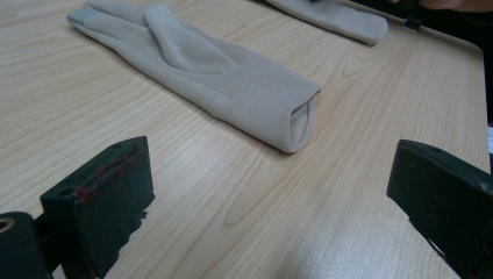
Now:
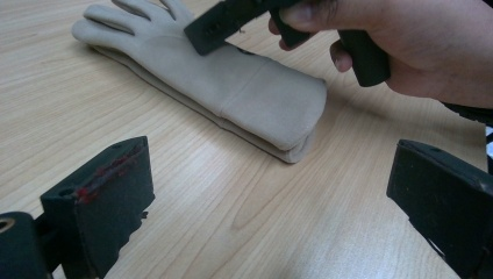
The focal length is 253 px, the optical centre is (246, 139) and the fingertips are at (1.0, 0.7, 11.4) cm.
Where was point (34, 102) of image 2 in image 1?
[10, 88]
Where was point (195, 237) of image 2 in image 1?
[184, 235]
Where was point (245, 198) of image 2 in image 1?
[239, 193]
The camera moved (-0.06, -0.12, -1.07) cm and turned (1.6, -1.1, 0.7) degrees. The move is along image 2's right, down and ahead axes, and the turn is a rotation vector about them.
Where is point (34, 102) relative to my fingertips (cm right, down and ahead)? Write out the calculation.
Same point in image 1: (10, 88)
Lens distortion: small
Corrected for the turn = (10, 88) rotated by (-1.6, 1.1, -0.7) degrees = (20, 99)
Shift in x = 20 − 34 = -14 px
Pixels from centre = 20 − 246 = -226 px
Depth = (focal length × move right − pixels from centre × move ahead) ÷ shift = (253 × (-0.06) − (-226) × (-1.07)) ÷ (-14) = (-15.18 − 241.82) ÷ (-14) = -257 ÷ (-14) = 18.4 cm
Right of the camera ≈ -15.6 cm
Down from the camera ≈ -2.7 cm
From the fingertips = (right, down, depth) − fingertips = (-15.6, -2.7, 18.4) − (1.0, 0.7, 11.4) = (-16.6, -3.4, 7.0) cm
Between the fingers? no
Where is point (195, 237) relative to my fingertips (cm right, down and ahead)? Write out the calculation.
Same point in image 1: (184, 235)
Lens distortion: small
Corrected for the turn = (184, 235) rotated by (-1.6, 1.1, -0.7) degrees = (190, 243)
Shift in y = 243 − 237 = 6 px, too small to triangulate
Estimated depth ≈ 13.0 cm
Right of the camera = (x − centre x) × depth ÷ focal length = (195 − 246) × 13.0 ÷ 253 = -2.6 cm
Down from the camera = (y − centre y) × depth ÷ focal length = (237 − 139) × 13.0 ÷ 253 = 5.0 cm
From the fingertips = (right, down, depth) − fingertips = (-2.6, 5.0, 13.0) − (1.0, 0.7, 11.4) = (-3.6, 4.3, 1.6) cm
Between the fingers? no
